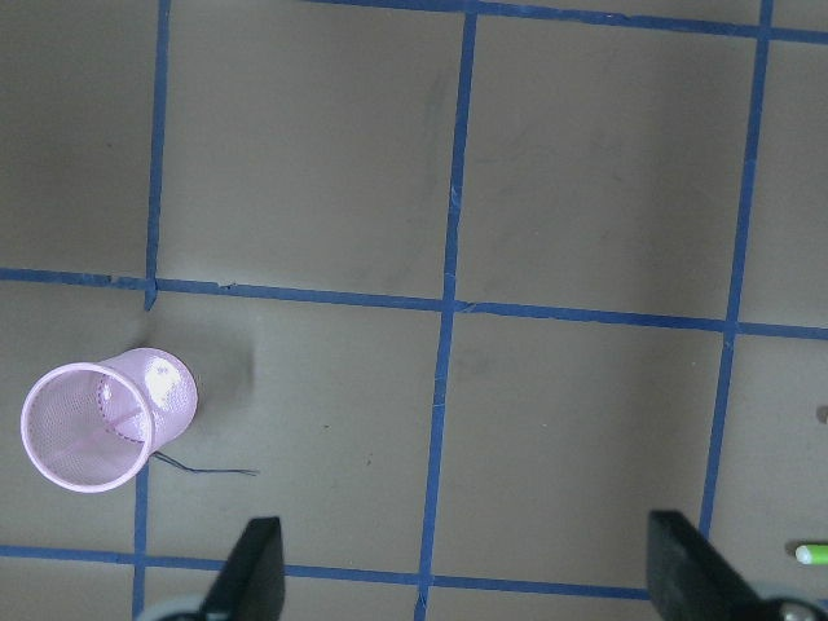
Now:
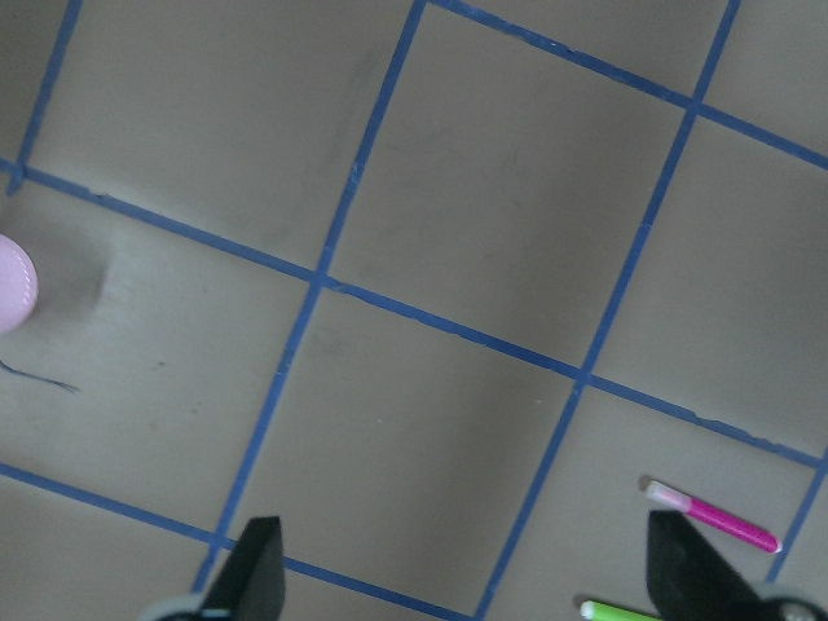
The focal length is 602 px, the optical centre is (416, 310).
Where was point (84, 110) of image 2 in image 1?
[195, 213]
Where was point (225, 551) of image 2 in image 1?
[434, 588]
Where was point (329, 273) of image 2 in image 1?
[456, 297]
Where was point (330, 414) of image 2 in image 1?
[495, 431]
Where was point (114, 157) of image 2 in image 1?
[232, 248]
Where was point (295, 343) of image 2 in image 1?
[443, 372]
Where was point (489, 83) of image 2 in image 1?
[559, 72]
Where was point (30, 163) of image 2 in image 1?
[158, 275]
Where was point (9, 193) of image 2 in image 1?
[147, 308]
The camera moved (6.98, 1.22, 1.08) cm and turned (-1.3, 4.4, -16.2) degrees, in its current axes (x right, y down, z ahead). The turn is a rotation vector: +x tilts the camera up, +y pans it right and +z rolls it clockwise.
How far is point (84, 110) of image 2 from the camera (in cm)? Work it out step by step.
Match in image 1: (195, 213)
Lens distortion: small
Corrected for the turn = (195, 213) rotated by (1.3, -4.4, 16.2) degrees = (180, 129)
Disparity in x = 180 - 84 = 96 px
Pixels from centre = 180 - 416 = -236 px
Depth = (focal length × move right - pixels from centre × move ahead) / disparity = (602 × 6.98 - (-236) × 1.08) / 96 = (4201.96 - (-254.88)) / 96 = 4456.84 / 96 = 46.4 cm
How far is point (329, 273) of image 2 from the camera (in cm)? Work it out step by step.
Match in image 1: (456, 297)
Lens distortion: small
Corrected for the turn = (456, 297) rotated by (1.3, -4.4, 16.2) degrees = (414, 289)
Disparity in x = 414 - 329 = 85 px
Pixels from centre = 414 - 416 = -2 px
Depth = (focal length × move right - pixels from centre × move ahead) / disparity = (602 × 6.98 - (-2) × 1.08) / 85 = (4201.96 - (-2.16)) / 85 = 4204.12 / 85 = 49.5 cm
